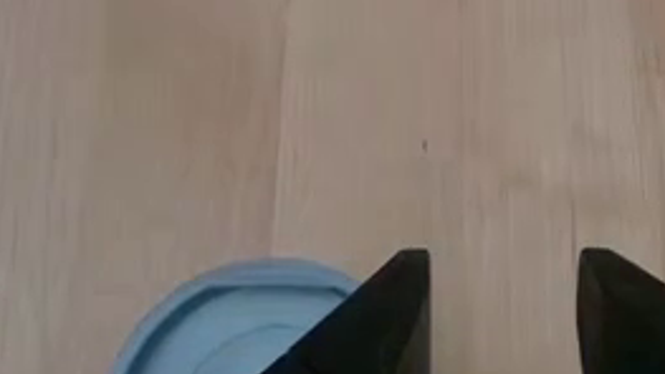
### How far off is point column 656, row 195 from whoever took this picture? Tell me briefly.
Approximately 20.3 centimeters.

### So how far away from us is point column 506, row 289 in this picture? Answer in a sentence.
I'd say 19.7 centimeters.

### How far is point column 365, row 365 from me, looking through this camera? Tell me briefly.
7.3 centimeters or so.

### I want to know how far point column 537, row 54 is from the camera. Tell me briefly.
About 21.7 centimeters.

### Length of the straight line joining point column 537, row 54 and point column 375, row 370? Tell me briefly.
Looks like 16.2 centimeters.

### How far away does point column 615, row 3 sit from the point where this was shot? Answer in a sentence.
I'd say 22.1 centimeters.

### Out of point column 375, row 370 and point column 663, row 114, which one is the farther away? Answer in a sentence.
Point column 663, row 114 is more distant.

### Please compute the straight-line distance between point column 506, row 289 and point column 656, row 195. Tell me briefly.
Best guess: 4.7 centimeters.

